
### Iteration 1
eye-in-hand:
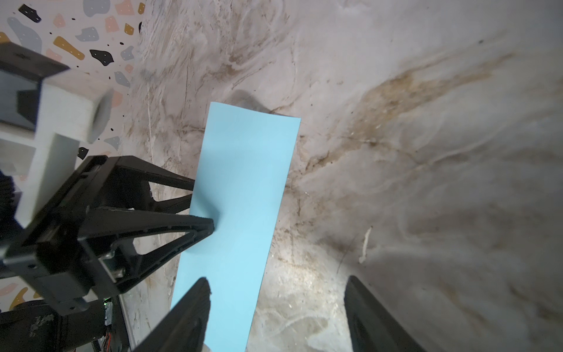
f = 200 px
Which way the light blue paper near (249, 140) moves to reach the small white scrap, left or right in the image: right.
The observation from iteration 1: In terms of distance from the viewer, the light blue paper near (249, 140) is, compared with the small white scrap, farther.

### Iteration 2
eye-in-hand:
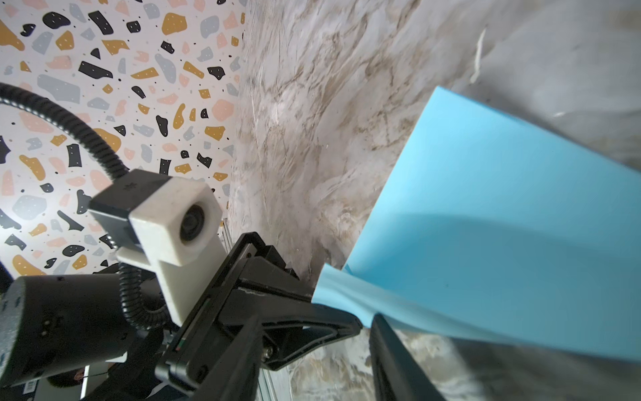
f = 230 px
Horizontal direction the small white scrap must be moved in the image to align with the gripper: left.
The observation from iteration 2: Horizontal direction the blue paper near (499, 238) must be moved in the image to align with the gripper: left.
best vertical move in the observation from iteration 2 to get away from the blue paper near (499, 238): down
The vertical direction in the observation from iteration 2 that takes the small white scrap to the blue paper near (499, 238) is down.
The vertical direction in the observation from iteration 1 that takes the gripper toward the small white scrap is up.
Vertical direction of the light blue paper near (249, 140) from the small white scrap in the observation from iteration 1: up
